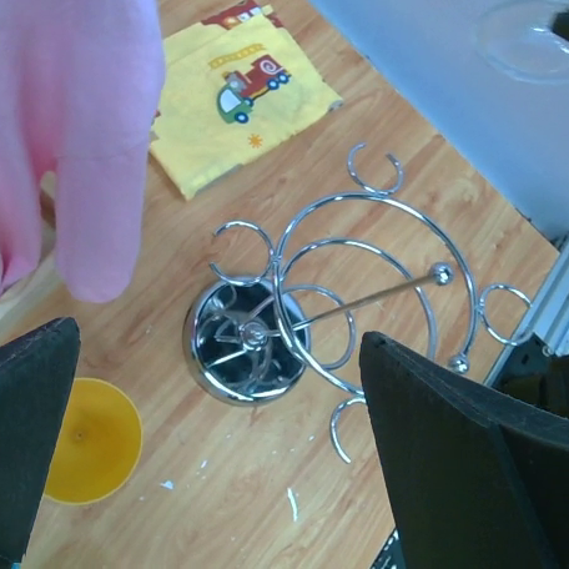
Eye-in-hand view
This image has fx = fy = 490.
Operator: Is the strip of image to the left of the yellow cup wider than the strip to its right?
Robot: no
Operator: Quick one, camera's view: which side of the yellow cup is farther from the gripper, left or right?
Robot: left
